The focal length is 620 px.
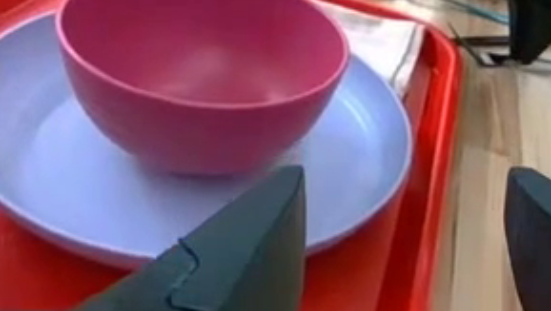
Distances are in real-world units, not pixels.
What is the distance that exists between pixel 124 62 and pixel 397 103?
16.6cm

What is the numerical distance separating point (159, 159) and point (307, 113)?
7.5 centimetres

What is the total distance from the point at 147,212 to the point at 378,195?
12.0 centimetres

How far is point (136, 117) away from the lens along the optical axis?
0.933 feet

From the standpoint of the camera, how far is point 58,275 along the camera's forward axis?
300 mm

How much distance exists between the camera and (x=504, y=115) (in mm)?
473

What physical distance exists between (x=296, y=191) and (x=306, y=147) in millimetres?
289

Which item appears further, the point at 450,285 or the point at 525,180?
the point at 450,285

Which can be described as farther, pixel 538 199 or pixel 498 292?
pixel 498 292

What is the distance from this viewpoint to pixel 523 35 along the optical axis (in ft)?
1.587

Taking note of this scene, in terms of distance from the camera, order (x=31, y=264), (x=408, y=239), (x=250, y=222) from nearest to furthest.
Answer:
(x=250, y=222) → (x=31, y=264) → (x=408, y=239)

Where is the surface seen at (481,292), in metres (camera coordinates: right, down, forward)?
(0.110, 0.073, 0.325)

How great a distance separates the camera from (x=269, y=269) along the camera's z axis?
8.0 centimetres

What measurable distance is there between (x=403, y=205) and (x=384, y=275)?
5.6 cm

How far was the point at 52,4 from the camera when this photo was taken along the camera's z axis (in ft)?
1.644

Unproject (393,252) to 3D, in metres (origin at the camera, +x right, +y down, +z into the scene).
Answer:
(0.064, 0.052, 0.334)

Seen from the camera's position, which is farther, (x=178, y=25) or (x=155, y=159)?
(x=178, y=25)

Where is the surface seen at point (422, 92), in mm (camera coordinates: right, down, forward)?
(115, -49, 471)

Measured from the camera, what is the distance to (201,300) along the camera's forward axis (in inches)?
2.57

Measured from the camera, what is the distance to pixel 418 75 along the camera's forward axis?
491mm

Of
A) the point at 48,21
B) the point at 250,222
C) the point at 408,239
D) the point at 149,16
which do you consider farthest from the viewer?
the point at 48,21

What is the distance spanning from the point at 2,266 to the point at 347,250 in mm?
163

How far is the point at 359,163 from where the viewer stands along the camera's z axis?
0.369 m
